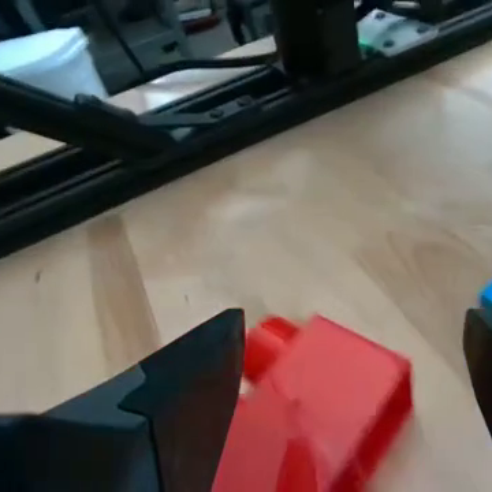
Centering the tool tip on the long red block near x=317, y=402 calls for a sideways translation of 0.3 inches left.
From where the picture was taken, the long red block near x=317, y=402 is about 5.2 inches away.
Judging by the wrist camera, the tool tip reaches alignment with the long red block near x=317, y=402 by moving down.
